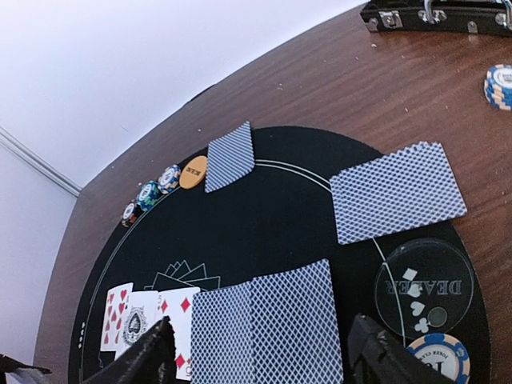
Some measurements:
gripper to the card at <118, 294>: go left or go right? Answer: left
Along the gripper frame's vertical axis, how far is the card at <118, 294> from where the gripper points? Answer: down: 5.9 in
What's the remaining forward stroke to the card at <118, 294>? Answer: 6.0 in
